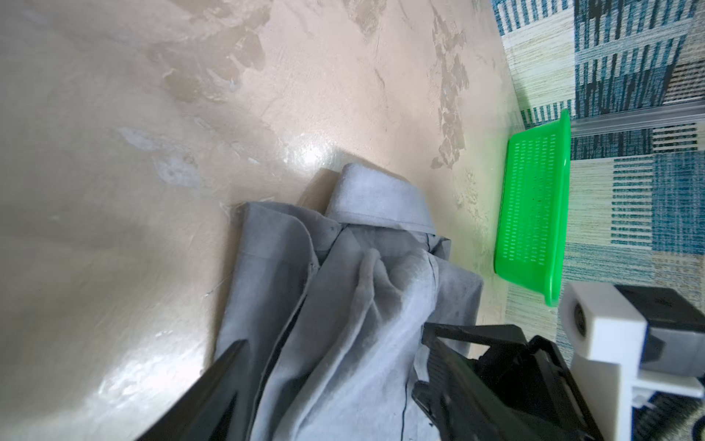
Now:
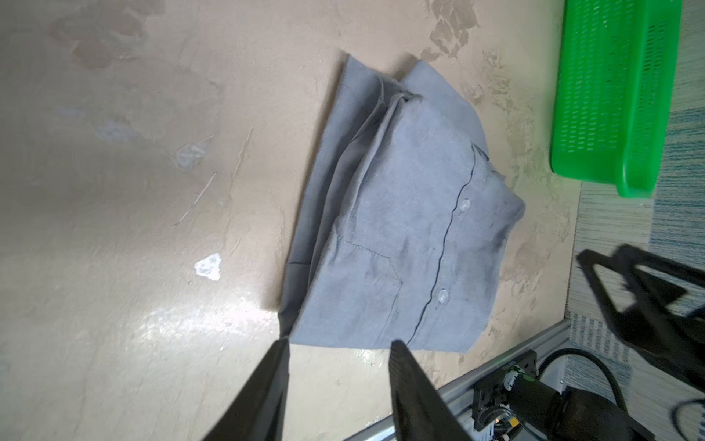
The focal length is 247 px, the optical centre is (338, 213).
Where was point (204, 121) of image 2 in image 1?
[268, 181]
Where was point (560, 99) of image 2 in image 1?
[503, 216]
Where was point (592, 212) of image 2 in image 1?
[515, 310]
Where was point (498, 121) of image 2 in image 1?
[469, 225]
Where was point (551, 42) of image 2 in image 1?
[499, 172]
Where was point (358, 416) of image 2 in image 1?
out of view
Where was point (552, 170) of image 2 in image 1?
[495, 271]
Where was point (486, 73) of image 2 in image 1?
[466, 185]
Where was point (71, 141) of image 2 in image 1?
[122, 174]
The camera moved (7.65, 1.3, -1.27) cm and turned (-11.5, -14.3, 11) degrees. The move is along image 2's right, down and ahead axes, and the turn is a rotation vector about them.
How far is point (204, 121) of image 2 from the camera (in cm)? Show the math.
Same point in image 1: (268, 181)
Lens distortion: small
With the camera's turn undone = (268, 181) rotated by (11.5, 14.3, -11) degrees = (320, 139)
Parallax in x = 320 - 204 = 116 px
Pixels from centre = 320 - 338 = -18 px
Depth = (focal length · move right - pixels from centre · move ahead) / parallax = (247 · 7.65 - (-18) · (-1.27)) / 116 = (1889.55 - 22.86) / 116 = 1866.69 / 116 = 16.1 cm
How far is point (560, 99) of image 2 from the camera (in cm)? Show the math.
Same point in image 1: (503, 216)
Lens distortion: small, but non-square pixels can throw off triangulation
Depth ≈ 42.2 cm
